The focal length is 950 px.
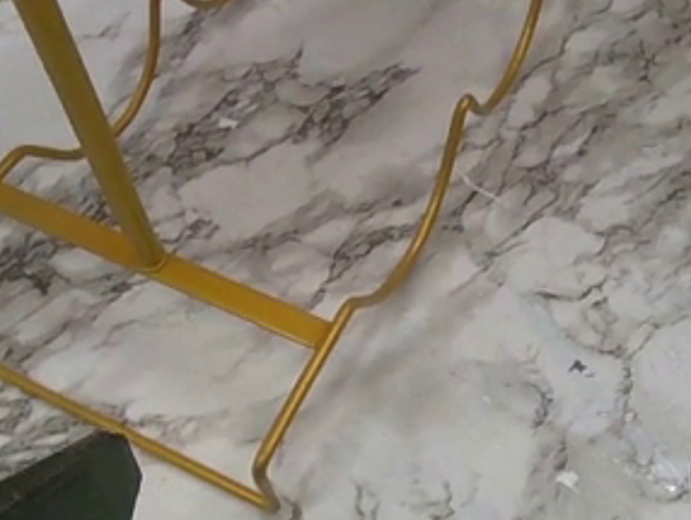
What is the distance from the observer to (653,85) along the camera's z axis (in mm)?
437

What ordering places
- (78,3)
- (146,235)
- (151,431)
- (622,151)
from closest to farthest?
1. (146,235)
2. (151,431)
3. (622,151)
4. (78,3)

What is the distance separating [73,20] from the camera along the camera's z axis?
19.33 inches

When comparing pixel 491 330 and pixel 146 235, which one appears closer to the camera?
pixel 146 235

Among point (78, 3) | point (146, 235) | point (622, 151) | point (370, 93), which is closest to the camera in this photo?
point (146, 235)

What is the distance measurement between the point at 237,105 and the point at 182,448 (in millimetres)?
168

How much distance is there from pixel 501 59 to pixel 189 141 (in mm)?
150

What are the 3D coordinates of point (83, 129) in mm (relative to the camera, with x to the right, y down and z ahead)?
(-76, -38, 291)

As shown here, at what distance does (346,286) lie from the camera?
393 mm

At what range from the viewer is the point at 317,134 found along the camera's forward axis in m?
0.44

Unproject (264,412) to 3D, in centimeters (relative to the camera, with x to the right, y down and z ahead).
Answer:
(-3.0, 5.9, 36.6)

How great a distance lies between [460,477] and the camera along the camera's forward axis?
13.55 inches

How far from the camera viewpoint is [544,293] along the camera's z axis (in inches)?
15.06

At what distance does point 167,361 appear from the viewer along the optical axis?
383 mm

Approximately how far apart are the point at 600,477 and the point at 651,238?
11.0 centimetres

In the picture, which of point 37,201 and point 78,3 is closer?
point 37,201

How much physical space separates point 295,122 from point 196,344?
0.387ft

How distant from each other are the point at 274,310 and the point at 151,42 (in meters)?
0.18

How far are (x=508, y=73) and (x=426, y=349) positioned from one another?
14.4 centimetres

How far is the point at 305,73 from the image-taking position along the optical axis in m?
0.46

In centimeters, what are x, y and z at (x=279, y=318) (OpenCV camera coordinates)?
(-2.2, 2.1, 33.4)

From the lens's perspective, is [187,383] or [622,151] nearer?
[187,383]

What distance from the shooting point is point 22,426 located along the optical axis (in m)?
0.37
